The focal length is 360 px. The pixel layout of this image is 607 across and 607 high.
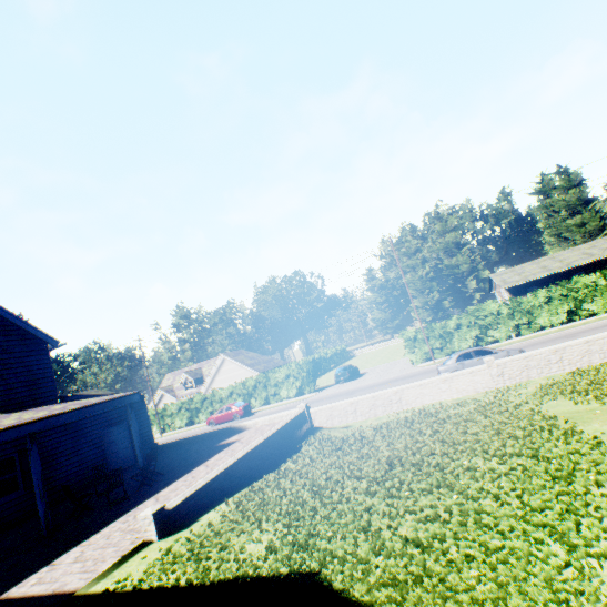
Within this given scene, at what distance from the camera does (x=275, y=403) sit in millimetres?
38440

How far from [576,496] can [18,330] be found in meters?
20.6

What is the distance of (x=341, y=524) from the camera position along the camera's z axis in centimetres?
625

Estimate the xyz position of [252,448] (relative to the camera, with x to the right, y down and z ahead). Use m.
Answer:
(-1.80, 5.17, 12.76)

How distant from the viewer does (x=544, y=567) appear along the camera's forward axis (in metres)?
3.91

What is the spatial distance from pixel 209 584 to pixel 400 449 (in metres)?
5.96

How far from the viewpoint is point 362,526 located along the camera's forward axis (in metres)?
6.01

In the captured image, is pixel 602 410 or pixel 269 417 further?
pixel 269 417

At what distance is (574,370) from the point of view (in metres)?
15.9

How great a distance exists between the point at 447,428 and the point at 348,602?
7956 mm

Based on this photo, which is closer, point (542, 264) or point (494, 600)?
point (494, 600)

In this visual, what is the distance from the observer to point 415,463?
8.16 meters

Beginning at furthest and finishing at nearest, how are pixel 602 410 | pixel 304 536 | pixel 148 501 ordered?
pixel 148 501 > pixel 602 410 > pixel 304 536

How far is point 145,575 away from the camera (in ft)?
22.4

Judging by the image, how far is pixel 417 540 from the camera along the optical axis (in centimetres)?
506

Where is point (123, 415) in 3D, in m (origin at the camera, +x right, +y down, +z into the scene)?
(-10.01, 6.28, 20.09)

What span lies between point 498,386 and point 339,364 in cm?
5326

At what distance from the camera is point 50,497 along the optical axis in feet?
51.4

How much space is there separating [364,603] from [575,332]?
27.9 metres

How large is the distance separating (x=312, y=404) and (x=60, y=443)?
18.2 m

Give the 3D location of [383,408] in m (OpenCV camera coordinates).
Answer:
(4.24, 5.59, 18.88)

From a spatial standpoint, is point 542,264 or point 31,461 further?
point 542,264

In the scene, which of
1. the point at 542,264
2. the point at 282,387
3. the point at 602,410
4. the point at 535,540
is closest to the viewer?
the point at 535,540
